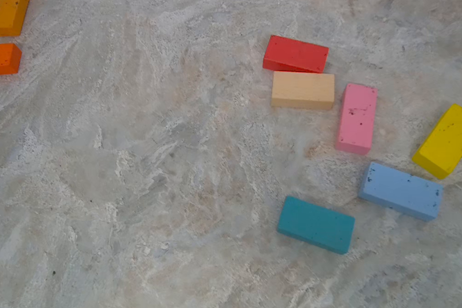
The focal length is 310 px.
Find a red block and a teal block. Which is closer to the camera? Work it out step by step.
Red block: at (291, 54), depth ≈ 31.6 cm
Teal block: at (309, 223), depth ≈ 26.3 cm
Comparison: 26.3 < 31.6
Closer: teal block
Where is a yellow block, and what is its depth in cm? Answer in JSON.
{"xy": [441, 152], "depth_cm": 27.3}
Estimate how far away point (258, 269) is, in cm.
26.7
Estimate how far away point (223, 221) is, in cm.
28.2
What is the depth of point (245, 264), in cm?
27.0
